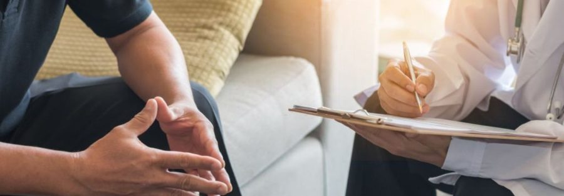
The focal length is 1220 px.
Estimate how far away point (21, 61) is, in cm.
215.8
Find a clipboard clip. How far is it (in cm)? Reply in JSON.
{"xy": [354, 115], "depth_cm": 183.9}
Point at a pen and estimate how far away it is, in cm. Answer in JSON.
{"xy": [412, 73], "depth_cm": 203.9}
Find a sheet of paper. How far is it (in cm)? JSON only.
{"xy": [452, 126], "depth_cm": 189.0}
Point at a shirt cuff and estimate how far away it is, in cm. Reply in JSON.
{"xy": [465, 156], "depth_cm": 198.8}
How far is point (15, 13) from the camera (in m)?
2.115
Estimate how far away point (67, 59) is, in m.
2.588
